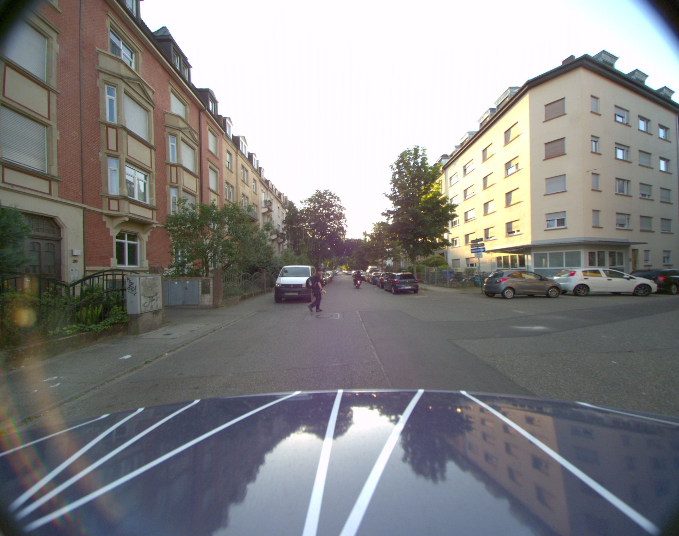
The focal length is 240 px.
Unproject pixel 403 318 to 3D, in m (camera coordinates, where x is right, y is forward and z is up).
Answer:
(2.09, 8.00, -1.62)

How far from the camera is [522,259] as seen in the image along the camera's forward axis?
24.8 m

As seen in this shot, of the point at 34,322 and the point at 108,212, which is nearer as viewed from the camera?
the point at 34,322

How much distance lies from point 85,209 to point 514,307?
1892 centimetres

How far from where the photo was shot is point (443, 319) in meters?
7.84

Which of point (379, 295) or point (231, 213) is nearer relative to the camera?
point (231, 213)

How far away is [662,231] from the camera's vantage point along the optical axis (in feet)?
73.7

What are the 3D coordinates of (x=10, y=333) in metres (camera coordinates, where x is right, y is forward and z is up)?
(-6.43, 4.64, -1.23)

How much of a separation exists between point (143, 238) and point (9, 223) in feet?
38.7

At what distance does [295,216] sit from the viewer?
1400 inches

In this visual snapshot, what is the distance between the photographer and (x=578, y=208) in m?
17.5

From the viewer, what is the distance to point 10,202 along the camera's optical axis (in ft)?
26.8

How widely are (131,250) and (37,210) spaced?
4.97 meters

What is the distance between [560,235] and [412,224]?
1177cm

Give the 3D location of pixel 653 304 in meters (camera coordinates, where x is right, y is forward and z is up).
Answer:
(13.17, 10.05, -1.42)

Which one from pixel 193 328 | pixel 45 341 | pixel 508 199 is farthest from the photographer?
pixel 508 199

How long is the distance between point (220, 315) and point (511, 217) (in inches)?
965

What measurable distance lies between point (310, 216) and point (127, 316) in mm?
32468

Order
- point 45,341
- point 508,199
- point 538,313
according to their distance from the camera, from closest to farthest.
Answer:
1. point 45,341
2. point 538,313
3. point 508,199

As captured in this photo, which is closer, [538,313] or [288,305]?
[538,313]

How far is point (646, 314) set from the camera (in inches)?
316

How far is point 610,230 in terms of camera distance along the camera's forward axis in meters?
18.5

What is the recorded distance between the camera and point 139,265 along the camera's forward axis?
1370 cm
